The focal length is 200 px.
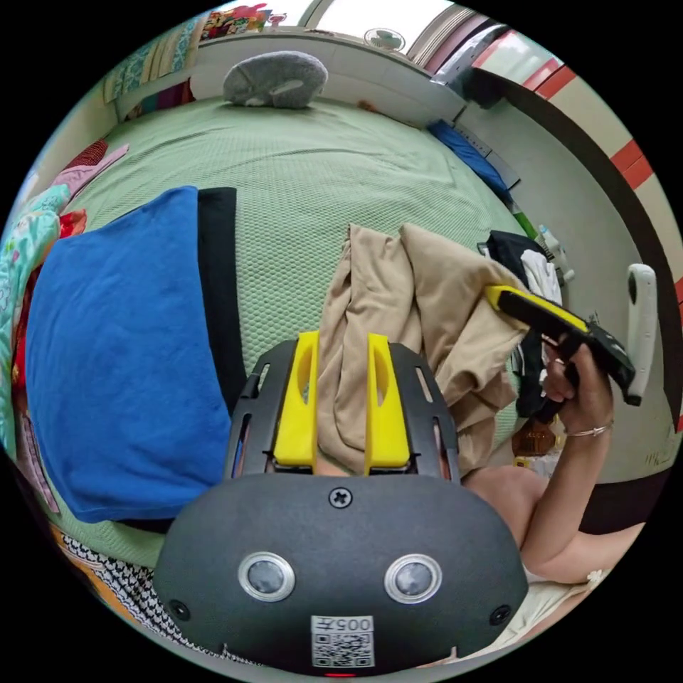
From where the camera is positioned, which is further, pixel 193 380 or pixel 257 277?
pixel 257 277

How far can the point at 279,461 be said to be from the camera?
6.1 centimetres

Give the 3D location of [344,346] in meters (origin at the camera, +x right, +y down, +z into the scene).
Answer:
(0.000, 0.001, 0.228)

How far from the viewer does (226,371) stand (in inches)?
6.12

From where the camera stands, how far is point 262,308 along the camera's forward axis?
21.1 cm

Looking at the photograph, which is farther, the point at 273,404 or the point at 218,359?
the point at 218,359

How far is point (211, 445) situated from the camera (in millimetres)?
109

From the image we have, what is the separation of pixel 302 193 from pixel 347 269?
0.560ft

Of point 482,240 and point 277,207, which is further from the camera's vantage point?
point 482,240

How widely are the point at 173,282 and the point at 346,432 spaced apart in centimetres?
22.6

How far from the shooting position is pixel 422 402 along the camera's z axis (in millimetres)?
81

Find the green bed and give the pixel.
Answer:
(299, 163)

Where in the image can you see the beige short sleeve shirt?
[427, 299]

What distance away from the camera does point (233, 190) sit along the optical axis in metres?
0.204

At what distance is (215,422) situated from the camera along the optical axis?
11.7 cm

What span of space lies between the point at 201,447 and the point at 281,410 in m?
0.090

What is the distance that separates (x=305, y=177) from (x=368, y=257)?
0.215 m

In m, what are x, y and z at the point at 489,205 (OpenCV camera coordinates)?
(0.604, -0.589, 0.575)

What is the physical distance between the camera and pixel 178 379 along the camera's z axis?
11.4 centimetres
